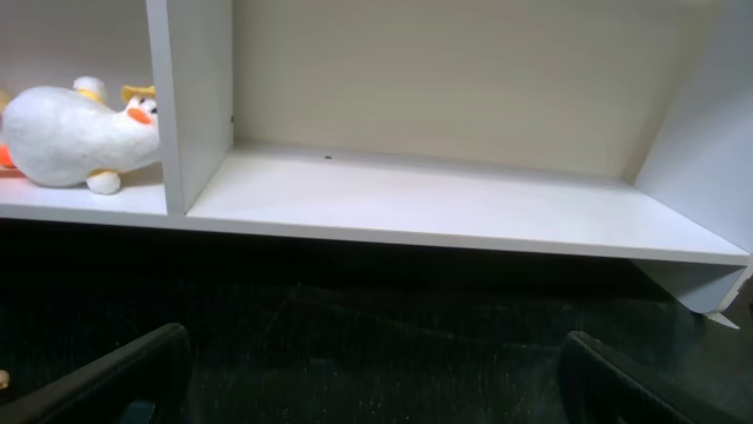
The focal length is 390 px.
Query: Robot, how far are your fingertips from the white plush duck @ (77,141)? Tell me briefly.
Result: Approximately 31.0 cm.
